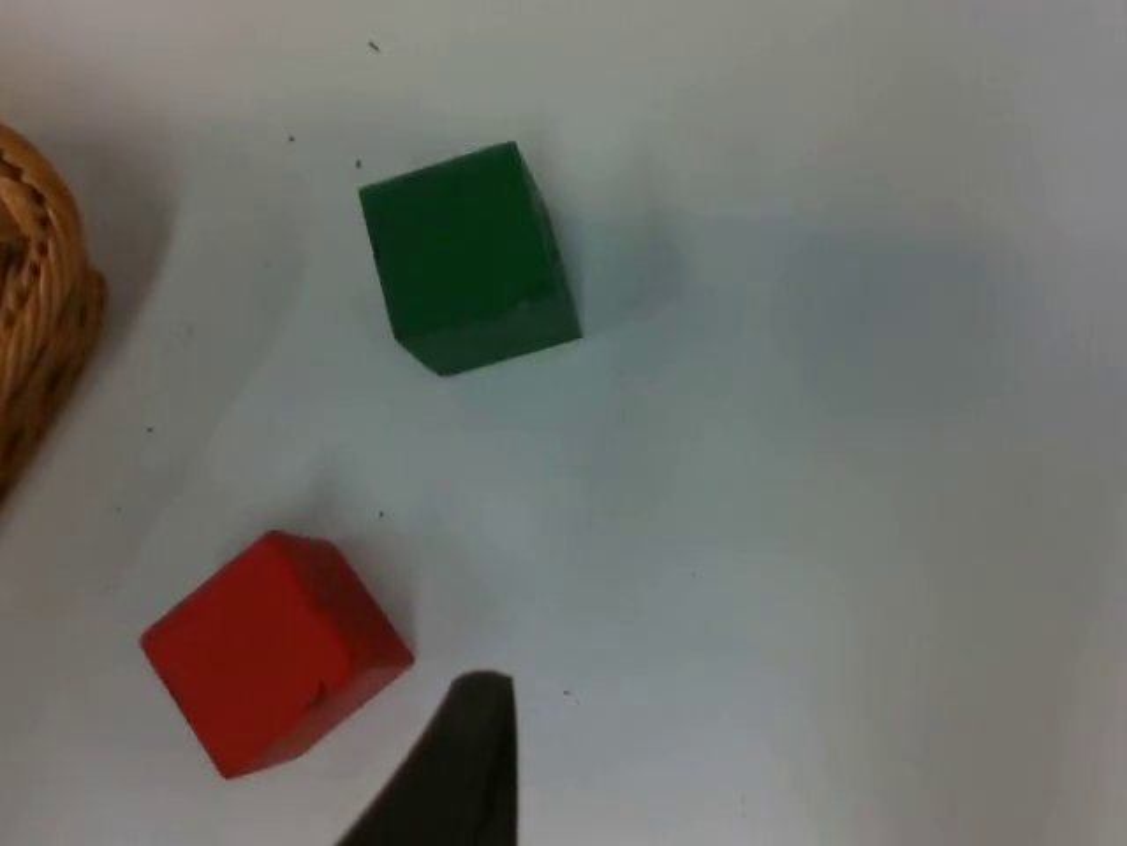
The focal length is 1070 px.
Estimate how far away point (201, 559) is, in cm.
36.2
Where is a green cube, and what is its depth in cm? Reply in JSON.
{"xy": [460, 230], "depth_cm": 31.3}
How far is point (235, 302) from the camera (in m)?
0.376
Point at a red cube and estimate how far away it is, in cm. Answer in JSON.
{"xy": [279, 644], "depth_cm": 30.0}
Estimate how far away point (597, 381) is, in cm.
35.0
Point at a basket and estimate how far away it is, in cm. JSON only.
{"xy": [53, 295], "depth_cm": 31.5}
